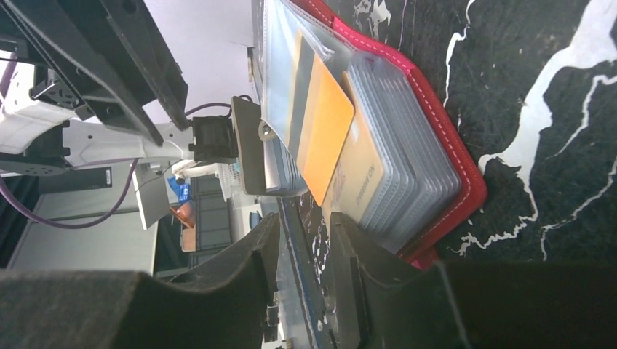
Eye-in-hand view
* **depth of point (329,206) (centimeters):** 16.6
* **depth of point (211,233) (centimeters):** 273.2
* **greater camera distance (point (216,218), point (293,126)):** point (216,218)
